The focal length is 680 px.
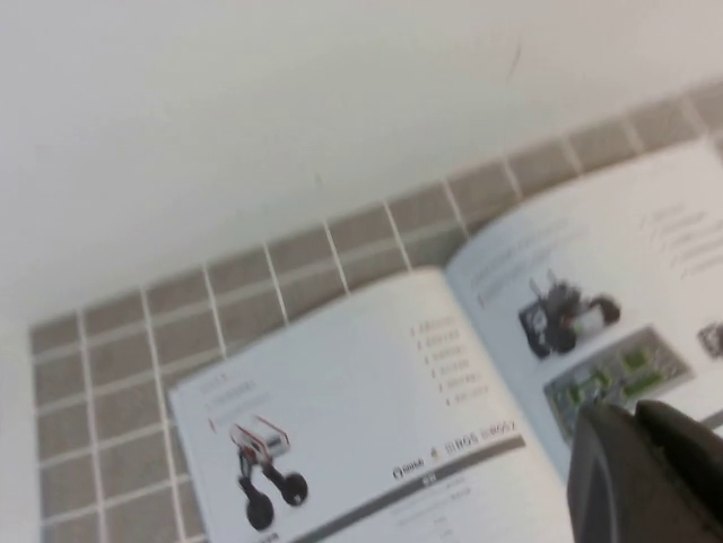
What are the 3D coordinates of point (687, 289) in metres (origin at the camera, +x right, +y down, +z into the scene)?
(0.228, 0.006, 0.475)

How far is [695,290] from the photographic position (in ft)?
1.557

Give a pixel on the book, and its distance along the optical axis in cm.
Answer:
[373, 395], 47.1 cm

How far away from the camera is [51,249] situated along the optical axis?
483 mm

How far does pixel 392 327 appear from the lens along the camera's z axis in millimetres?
497

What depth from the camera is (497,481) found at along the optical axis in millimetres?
431

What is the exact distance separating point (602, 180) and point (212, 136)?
0.974ft

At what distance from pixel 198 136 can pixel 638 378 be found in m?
0.322

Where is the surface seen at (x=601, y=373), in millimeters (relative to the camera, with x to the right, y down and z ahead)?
(159, 61, 447)

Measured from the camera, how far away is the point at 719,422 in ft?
1.382

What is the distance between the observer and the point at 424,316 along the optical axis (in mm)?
501

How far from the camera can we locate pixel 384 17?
0.406 m

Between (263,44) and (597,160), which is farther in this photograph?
(597,160)

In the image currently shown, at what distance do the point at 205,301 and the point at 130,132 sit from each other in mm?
172

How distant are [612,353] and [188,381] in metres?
0.303

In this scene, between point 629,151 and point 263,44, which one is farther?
point 629,151

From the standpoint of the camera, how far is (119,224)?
1.588 ft
